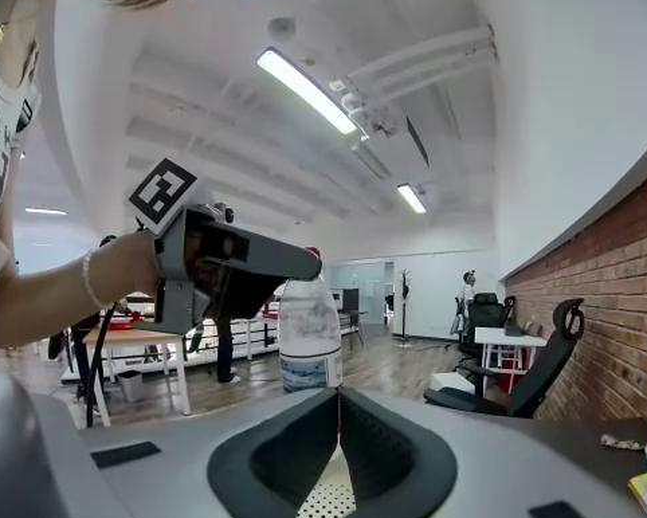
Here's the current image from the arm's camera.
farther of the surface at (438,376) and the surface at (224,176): the surface at (224,176)
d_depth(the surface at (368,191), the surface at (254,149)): 1.2 meters
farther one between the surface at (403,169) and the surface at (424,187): the surface at (424,187)
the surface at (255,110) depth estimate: 2.5 meters
